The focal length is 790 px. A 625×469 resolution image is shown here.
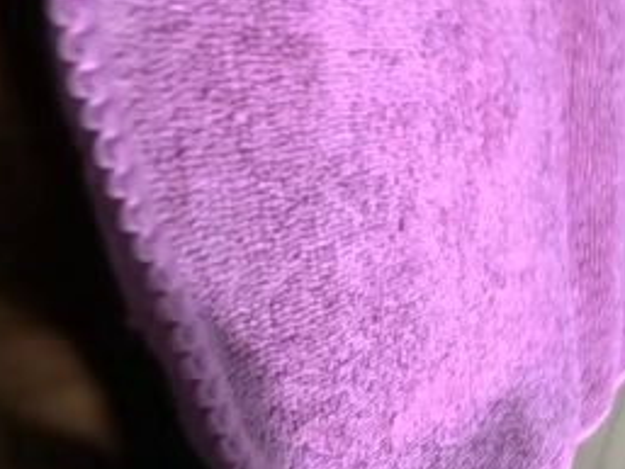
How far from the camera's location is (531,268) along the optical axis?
184mm

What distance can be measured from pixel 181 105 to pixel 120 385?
34mm

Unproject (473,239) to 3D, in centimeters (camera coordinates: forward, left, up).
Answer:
(16.0, -3.3, -0.1)

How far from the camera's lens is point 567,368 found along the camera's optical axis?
20.2 centimetres

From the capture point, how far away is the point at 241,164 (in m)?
0.105

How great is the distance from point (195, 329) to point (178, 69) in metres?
0.031

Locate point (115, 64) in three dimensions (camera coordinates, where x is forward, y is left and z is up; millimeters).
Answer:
(88, 21, 18)

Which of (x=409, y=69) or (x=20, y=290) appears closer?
(x=20, y=290)

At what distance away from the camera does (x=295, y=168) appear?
11.4cm

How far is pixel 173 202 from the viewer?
0.095m

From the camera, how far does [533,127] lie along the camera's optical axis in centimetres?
18.7

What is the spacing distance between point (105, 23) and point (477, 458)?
11.2cm

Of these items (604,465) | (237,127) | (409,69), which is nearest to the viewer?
(237,127)

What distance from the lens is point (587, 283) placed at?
22.0cm

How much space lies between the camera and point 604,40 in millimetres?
231

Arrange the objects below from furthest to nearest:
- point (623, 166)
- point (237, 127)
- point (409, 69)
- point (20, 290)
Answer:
point (623, 166) > point (409, 69) > point (237, 127) > point (20, 290)

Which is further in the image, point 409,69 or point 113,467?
point 409,69

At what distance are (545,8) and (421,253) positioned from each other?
0.284 feet

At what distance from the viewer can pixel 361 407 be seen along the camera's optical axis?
0.126 m

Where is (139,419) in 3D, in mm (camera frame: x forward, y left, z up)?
(94, 21, -22)

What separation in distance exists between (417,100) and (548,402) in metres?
0.089

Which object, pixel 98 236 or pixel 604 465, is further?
pixel 604 465

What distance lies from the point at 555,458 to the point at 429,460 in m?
0.060
